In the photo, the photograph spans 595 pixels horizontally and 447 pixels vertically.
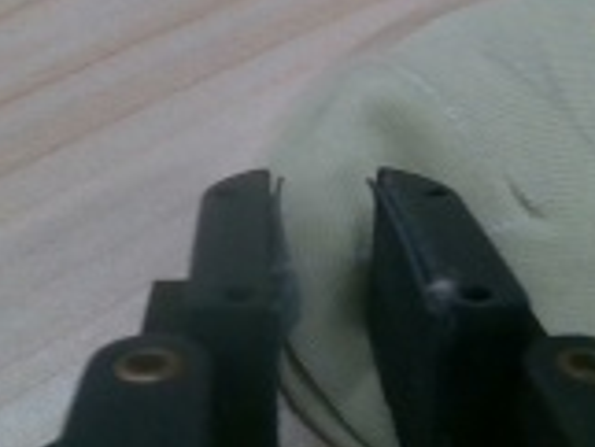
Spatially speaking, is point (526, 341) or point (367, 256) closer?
point (526, 341)

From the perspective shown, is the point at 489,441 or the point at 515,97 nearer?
the point at 489,441

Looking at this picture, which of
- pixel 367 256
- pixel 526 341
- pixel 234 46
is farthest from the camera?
pixel 234 46

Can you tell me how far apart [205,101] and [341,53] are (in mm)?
24

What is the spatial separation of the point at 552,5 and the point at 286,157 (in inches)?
2.32

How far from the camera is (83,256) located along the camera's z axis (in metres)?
0.111

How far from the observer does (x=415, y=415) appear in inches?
3.15

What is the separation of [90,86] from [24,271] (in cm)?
3.1

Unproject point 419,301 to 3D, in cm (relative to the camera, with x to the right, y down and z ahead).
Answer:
(1.1, 0.7, 7.7)

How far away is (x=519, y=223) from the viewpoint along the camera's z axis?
0.108 meters

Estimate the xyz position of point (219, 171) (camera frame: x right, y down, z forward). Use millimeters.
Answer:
(-12, -8, 120)

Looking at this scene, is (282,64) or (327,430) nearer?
(327,430)

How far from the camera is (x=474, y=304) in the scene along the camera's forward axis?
72 millimetres

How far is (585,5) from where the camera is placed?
5.43 inches

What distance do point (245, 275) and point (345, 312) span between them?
2.3 cm

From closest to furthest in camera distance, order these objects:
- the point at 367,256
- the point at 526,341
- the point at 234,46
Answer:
the point at 526,341, the point at 367,256, the point at 234,46

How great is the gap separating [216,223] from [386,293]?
2.0 cm

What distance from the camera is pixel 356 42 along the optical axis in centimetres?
13.2

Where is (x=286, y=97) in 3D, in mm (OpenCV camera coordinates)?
(-2, -20, 125)

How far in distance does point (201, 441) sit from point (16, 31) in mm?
85

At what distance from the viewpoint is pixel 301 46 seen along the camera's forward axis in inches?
5.10

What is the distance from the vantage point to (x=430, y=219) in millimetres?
88

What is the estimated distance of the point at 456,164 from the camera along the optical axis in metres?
0.109
